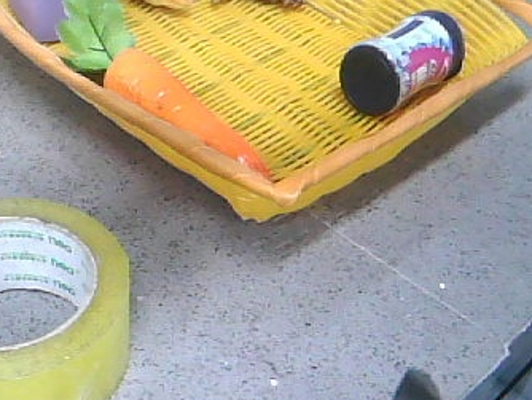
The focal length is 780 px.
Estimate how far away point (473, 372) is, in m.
0.39
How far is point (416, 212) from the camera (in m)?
0.47
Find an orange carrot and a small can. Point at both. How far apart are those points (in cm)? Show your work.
Orange carrot: at (134, 74), depth ≈ 47.2 cm
Small can: at (386, 67), depth ≈ 48.9 cm
Difference in the image plane ≈ 15.6 cm
Depth difference = 48.9 − 47.2 = 1.7 cm
Total distance = √(difference in the image plane² + depth difference²) = √(15.6² + 1.7²) = 15.7 cm
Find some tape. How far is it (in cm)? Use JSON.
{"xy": [39, 386], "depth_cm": 31.9}
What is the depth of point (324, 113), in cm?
51.9
